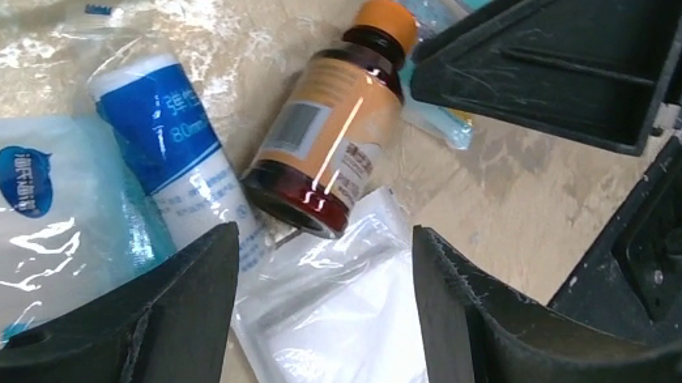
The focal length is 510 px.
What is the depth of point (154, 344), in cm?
8.2
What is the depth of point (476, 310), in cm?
8.6
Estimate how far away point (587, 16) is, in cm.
16.7
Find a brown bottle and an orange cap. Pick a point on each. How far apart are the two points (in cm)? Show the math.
Brown bottle: at (310, 171), depth: about 17.9 cm
Orange cap: at (386, 15), depth: about 20.4 cm
Difference across the image: about 6.8 cm
Depth difference = 20.4 - 17.9 = 2.5 cm
Straight-line distance = sqrt(difference across the image^2 + depth difference^2) = sqrt(6.8^2 + 2.5^2) = 7.2 cm
